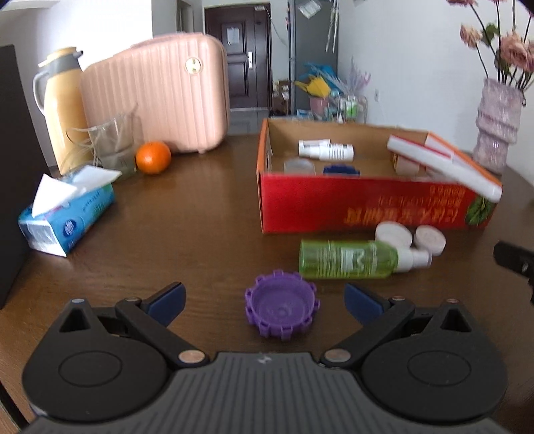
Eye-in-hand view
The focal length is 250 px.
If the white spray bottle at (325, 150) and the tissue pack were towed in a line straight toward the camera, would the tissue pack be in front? yes
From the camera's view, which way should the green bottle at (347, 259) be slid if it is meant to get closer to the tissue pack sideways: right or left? left
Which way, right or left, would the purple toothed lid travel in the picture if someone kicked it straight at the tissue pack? left
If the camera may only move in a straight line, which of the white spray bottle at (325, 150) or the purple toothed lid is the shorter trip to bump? the purple toothed lid
